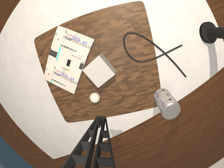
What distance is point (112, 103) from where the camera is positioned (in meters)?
0.47

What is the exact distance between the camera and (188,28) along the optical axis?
1.103 ft

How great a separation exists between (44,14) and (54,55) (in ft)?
0.61

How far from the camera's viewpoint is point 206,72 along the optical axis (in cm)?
38.4

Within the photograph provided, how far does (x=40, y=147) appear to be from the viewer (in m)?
0.66

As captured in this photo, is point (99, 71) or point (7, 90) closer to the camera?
point (99, 71)

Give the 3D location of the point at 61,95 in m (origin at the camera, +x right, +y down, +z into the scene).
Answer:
(-0.222, 0.047, 0.476)

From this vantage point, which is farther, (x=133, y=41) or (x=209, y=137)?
(x=209, y=137)

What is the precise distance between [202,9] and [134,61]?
361 millimetres

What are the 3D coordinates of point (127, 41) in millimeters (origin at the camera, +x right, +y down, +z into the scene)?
(50, -145, 379)

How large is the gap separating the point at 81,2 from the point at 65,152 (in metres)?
0.81

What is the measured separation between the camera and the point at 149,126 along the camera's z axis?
1609mm

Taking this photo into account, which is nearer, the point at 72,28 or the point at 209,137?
the point at 72,28

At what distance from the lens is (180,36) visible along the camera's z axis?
1.153 ft

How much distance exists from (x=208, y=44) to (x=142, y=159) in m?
2.31

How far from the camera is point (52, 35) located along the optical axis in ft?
1.28

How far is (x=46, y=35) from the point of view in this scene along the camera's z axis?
0.39m
